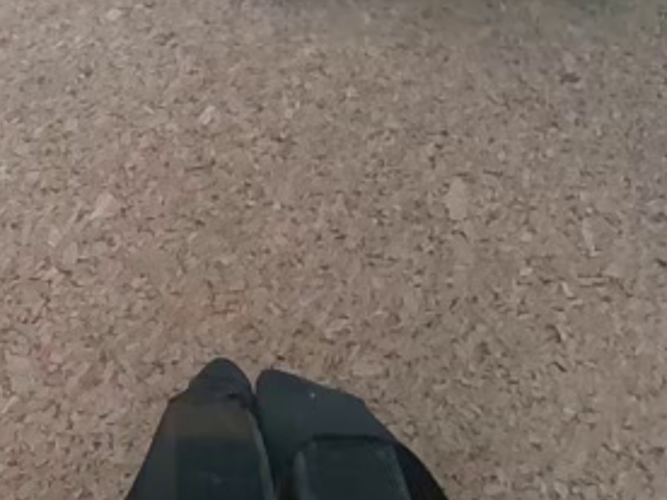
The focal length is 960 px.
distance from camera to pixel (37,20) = 0.168 m
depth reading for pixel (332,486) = 0.076 m
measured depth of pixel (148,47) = 0.162 m
